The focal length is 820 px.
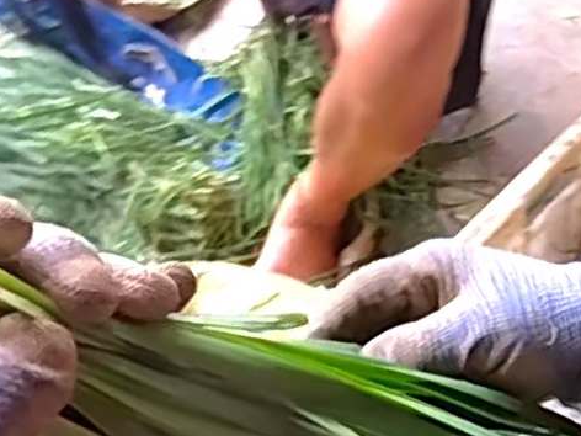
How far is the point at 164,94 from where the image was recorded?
1.289m

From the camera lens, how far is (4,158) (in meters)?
1.166

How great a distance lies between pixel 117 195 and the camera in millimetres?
1159

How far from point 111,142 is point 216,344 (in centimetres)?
96.0

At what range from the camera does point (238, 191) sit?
1.150m

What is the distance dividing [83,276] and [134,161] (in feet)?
3.115

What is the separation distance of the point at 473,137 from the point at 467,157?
40 millimetres

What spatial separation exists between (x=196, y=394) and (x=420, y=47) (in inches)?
21.66

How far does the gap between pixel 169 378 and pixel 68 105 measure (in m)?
1.063

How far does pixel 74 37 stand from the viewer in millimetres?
1321

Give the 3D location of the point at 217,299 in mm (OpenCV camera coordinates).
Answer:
(-73, 86, 876)

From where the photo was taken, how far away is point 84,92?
4.205 feet

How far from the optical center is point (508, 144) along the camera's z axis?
1.249 meters

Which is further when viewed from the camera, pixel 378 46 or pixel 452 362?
pixel 378 46

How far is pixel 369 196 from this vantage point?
3.723 feet

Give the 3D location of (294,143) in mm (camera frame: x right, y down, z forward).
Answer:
(11, -100, 1144)

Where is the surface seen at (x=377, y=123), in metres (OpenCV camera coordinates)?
(0.088, -0.093, 0.817)

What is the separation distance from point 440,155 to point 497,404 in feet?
3.027

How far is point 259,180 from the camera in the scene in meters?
1.151
